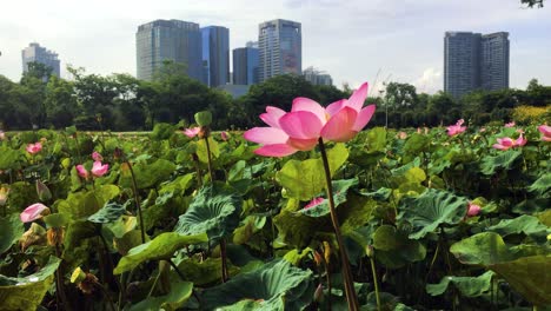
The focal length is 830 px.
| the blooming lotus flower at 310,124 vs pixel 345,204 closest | The blooming lotus flower at 310,124. |
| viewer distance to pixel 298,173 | 1.93 m. |
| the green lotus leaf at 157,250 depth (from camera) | 1.63 m. |
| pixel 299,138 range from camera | 1.53 m. |
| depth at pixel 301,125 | 1.51 m. |
